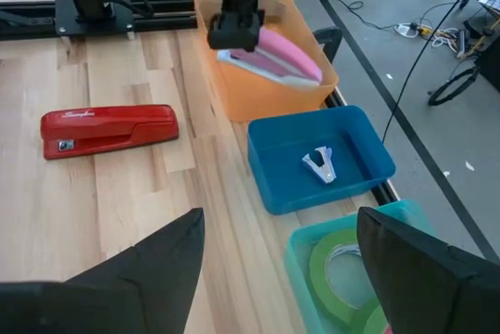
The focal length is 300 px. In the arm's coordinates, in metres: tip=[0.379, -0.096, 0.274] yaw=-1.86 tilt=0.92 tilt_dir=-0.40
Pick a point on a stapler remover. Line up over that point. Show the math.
Stapler remover: pixel (325, 172)
Spot straight below the gripper: (229, 312)
Offset right in the picture ≈ 0.133 m
Offset up in the picture ≈ 0.194 m
Picture right, in the arm's axes = (cos(yaw), sin(yaw)) = (cos(-1.86), sin(-1.86)) = (-0.285, -0.958)
Picture up, in the arm's axes = (-sin(yaw), cos(yaw)) = (0.958, -0.285)
Move = offset right × picture right + offset up × picture up = 0.133 × (-0.285, -0.958) + 0.194 × (0.958, -0.285) = (0.148, -0.183) m
Goal = tip + move = (0.379, -0.096) + (0.148, -0.183) = (0.527, -0.279) m
Length of the move = √(0.148² + (-0.183)²) = 0.235 m
Lined up before moving (within 0.02 m)? 0.235 ≥ 0.02, so no
